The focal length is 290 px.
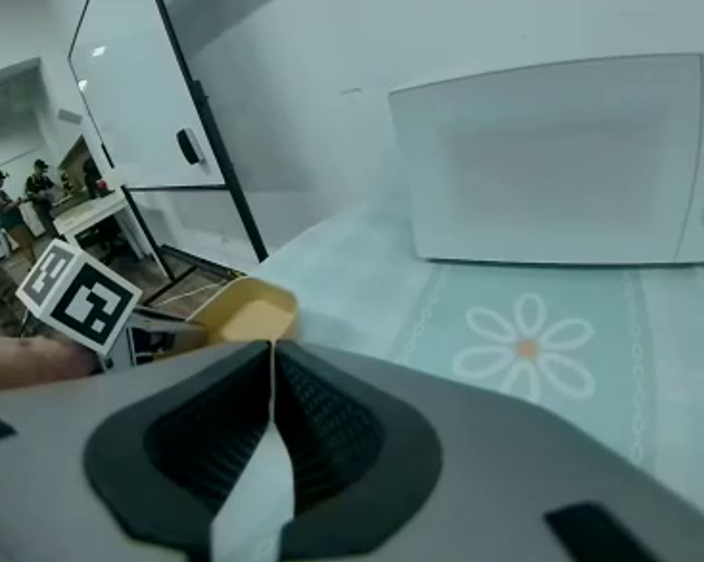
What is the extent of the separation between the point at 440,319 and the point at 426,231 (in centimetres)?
12.0

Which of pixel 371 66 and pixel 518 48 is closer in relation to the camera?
pixel 518 48

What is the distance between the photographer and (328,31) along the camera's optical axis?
0.591 m

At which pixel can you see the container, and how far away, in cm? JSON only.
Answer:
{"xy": [240, 309], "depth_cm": 37.3}

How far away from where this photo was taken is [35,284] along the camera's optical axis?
0.491 ft

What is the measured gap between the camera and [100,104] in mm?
876

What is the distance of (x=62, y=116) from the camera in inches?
53.88

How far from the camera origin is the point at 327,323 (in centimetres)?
40.6

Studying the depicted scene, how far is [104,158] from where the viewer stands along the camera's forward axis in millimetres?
1663

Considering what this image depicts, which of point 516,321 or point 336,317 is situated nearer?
point 516,321

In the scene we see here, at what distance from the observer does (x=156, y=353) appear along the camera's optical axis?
254mm

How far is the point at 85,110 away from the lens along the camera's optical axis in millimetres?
1384

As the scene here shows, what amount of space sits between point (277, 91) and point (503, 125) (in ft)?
2.606

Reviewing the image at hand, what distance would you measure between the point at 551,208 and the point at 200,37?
121.8cm

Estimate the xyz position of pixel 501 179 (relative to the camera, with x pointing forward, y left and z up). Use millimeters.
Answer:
(316, -177, 108)

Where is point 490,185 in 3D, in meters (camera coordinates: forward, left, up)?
(0.327, -0.166, 0.105)

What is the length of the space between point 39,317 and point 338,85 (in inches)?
32.70

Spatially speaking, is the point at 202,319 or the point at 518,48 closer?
the point at 202,319
